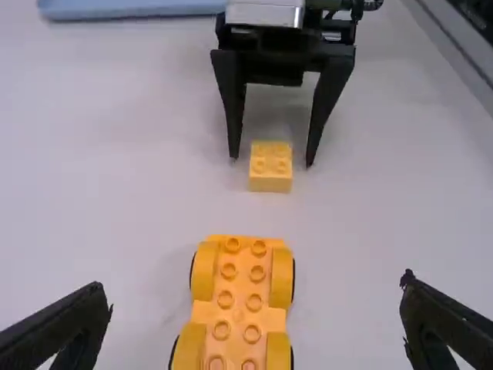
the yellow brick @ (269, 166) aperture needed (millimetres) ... 32
